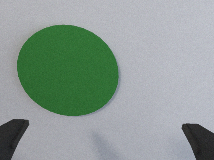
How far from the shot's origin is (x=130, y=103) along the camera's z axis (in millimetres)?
190

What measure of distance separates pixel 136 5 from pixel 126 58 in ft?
0.156

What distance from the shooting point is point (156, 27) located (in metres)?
0.152

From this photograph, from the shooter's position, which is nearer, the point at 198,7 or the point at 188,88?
the point at 198,7

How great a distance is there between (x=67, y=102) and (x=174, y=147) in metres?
0.145

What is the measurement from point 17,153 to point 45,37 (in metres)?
0.165

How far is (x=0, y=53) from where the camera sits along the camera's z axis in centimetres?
16.4

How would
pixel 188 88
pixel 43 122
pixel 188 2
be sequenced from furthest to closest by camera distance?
pixel 43 122, pixel 188 88, pixel 188 2

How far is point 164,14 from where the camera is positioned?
5.77 inches

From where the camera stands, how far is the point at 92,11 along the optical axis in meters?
0.146

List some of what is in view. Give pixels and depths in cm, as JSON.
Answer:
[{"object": "coaster", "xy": [67, 70], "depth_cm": 16.7}]

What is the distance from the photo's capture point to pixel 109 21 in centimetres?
15.0

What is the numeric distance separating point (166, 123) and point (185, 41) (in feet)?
0.317

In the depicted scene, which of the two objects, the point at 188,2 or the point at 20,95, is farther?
the point at 20,95

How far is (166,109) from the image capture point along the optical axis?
0.194m

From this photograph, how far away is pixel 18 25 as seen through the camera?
15.2 centimetres

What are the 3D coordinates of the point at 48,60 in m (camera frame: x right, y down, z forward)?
(-0.054, -0.018, 0.163)

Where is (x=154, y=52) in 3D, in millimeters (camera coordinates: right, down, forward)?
(44, -26, 162)
